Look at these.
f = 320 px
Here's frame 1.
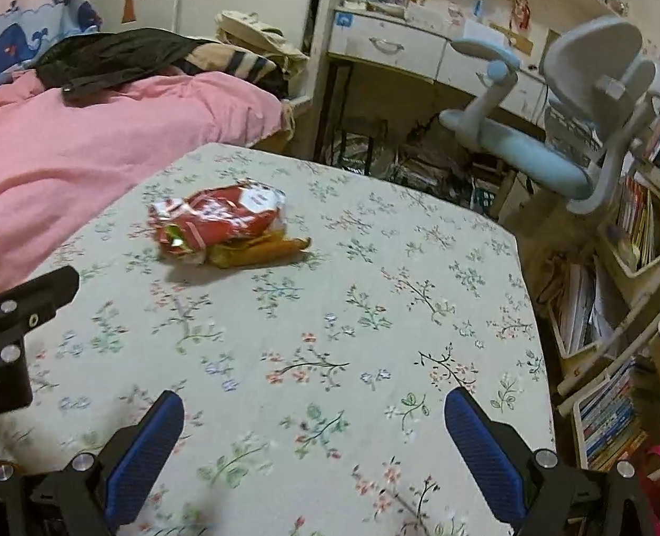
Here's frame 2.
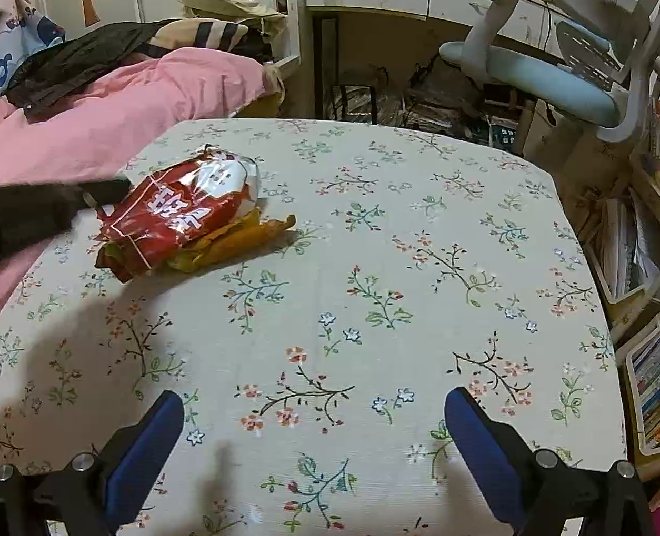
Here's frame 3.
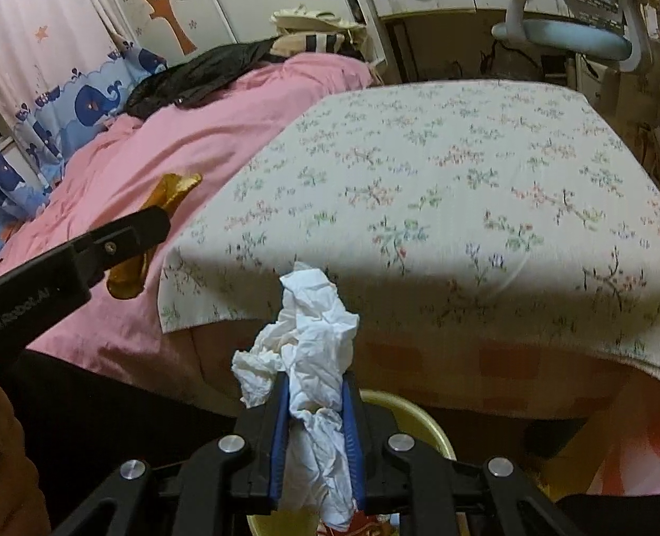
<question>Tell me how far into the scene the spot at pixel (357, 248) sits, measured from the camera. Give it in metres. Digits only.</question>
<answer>0.223</answer>
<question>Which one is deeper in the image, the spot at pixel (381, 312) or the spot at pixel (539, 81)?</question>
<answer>spot at pixel (539, 81)</answer>
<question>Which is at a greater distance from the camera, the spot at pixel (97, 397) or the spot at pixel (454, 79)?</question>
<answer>spot at pixel (454, 79)</answer>
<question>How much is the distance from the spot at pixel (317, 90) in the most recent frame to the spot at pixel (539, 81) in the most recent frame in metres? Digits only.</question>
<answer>1.337</answer>
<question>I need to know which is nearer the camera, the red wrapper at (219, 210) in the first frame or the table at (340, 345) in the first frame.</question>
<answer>table</answer>
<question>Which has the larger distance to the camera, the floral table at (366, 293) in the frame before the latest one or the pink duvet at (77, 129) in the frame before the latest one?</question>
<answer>pink duvet</answer>
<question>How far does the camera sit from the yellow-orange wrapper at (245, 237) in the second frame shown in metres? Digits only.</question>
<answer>0.211</answer>
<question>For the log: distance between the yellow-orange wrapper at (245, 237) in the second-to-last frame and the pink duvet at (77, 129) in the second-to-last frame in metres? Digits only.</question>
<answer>0.371</answer>
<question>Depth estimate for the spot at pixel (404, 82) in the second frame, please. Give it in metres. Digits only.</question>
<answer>1.301</answer>
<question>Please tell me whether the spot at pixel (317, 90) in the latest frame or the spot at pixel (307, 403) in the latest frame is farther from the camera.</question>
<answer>spot at pixel (317, 90) in the latest frame</answer>
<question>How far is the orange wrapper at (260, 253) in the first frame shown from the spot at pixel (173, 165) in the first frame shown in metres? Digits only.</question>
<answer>0.242</answer>
